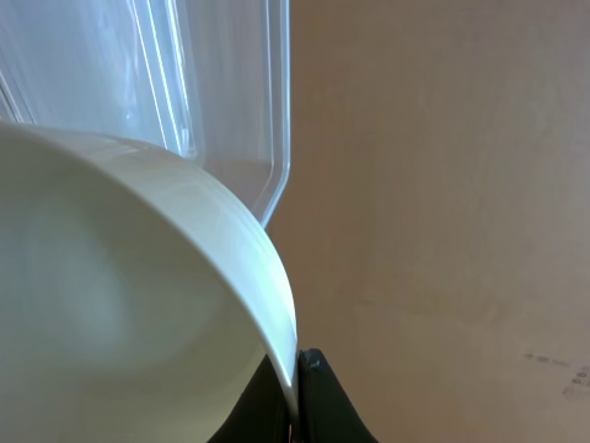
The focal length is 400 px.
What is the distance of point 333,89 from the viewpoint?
57.1 centimetres

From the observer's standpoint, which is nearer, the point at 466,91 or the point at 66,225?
the point at 66,225

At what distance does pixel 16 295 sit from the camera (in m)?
0.115

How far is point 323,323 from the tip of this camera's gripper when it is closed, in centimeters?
83.9

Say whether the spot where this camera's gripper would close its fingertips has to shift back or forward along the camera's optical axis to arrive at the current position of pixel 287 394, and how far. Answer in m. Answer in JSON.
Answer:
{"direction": "back", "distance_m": 0.026}

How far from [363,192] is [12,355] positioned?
1.914ft

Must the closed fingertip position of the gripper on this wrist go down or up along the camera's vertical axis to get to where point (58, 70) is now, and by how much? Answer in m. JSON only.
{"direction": "up", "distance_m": 0.123}

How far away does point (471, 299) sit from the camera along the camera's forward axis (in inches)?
28.99

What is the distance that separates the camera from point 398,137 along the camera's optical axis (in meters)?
0.585

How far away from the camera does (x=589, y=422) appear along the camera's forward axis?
849 mm

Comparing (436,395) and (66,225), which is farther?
(436,395)

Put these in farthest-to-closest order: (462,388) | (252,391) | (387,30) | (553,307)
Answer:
(462,388) > (553,307) > (387,30) > (252,391)

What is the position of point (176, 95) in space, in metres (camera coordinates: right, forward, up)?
(-0.107, 0.360, 0.114)

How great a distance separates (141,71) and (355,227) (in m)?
0.477

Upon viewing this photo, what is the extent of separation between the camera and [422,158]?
59.4 cm

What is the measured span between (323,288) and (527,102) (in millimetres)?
499

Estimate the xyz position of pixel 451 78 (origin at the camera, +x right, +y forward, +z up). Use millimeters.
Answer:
(203, 516, 186)

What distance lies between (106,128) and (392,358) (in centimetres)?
81.7

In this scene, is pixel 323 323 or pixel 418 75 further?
pixel 323 323

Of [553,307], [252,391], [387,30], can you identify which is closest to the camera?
[252,391]

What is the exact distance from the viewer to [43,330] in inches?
4.78

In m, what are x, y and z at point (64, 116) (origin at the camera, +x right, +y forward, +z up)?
(-0.141, 0.243, 0.064)

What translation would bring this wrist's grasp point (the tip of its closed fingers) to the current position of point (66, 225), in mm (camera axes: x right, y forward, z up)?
(-62, 14, 33)

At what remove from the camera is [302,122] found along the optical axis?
61.5cm

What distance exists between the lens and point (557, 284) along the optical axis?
65.9 cm

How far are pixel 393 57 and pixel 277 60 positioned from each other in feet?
0.816

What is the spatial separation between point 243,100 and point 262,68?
0.120 feet
